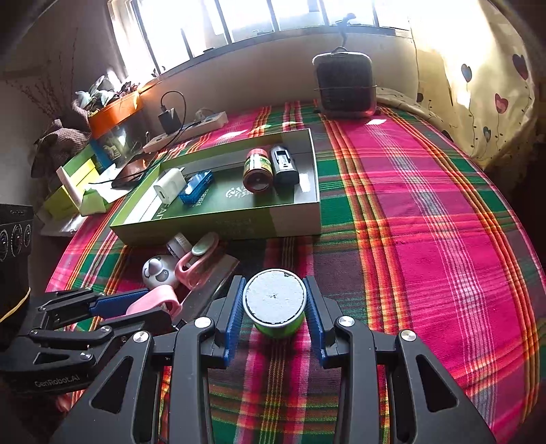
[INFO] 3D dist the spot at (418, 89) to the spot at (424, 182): 43.0 centimeters
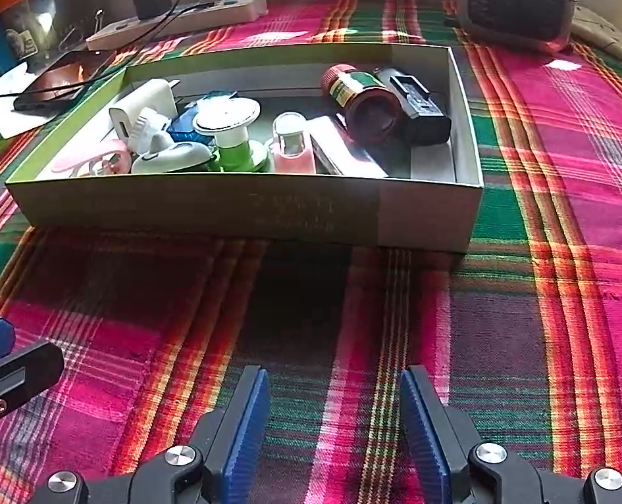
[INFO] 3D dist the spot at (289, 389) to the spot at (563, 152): 20.7 centimeters
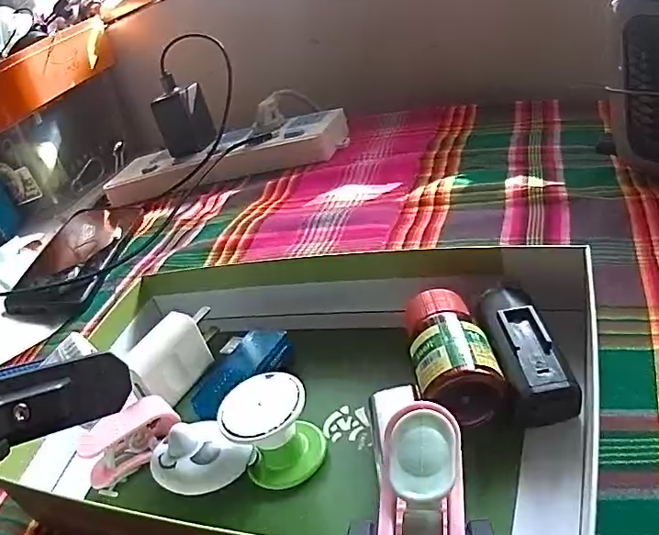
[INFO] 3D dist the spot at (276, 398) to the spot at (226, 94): 56.2 centimeters
